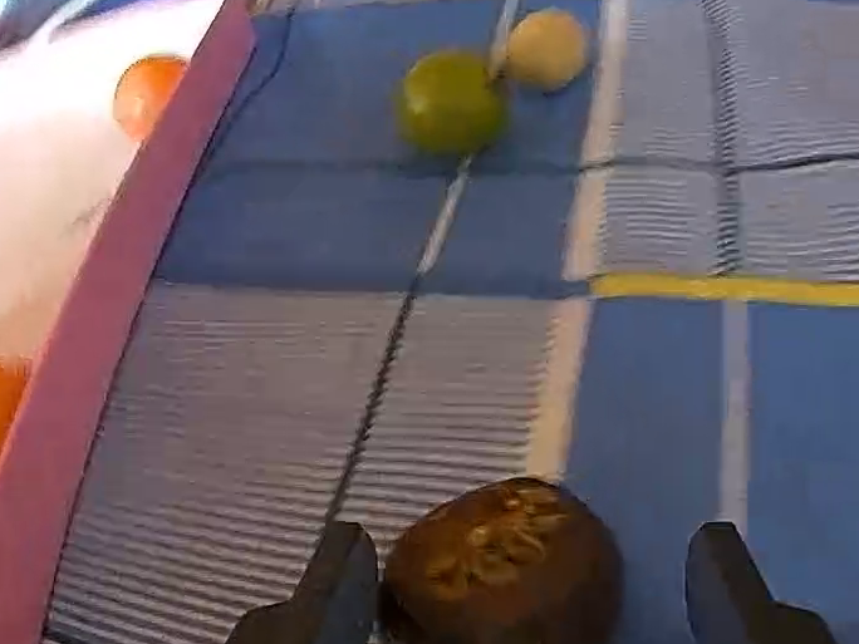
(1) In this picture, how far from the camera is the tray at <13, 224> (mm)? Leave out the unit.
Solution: 245
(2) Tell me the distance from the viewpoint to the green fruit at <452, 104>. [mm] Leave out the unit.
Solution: 212
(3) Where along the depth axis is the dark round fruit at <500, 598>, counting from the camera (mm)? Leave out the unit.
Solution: 104
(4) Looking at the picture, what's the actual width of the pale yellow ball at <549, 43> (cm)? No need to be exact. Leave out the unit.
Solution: 3
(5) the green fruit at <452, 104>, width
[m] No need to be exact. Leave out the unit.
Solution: 0.03
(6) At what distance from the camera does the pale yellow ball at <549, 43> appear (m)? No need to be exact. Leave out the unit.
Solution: 0.24
